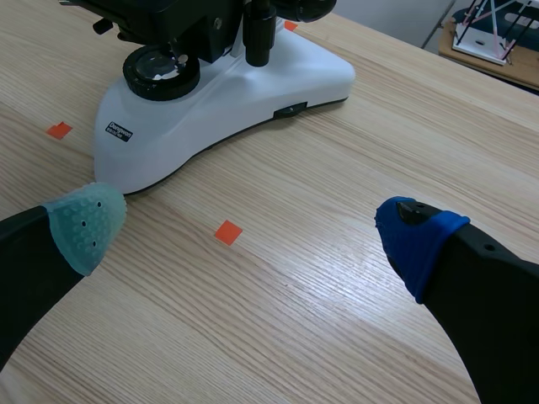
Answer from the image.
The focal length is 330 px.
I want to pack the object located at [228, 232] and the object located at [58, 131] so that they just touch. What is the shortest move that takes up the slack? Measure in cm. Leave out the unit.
19.7
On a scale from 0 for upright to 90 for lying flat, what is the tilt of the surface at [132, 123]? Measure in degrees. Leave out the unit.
66
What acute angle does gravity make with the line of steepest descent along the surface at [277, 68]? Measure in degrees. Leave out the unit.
76
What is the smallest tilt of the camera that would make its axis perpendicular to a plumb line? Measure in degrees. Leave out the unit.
60
